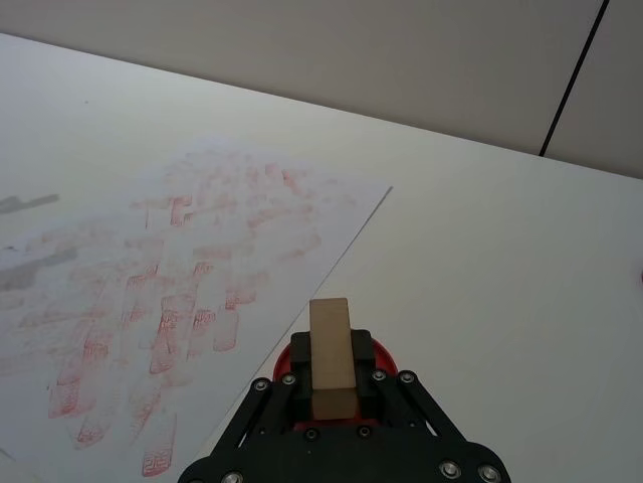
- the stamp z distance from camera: 15.6 cm
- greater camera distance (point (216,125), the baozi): can't see any baozi
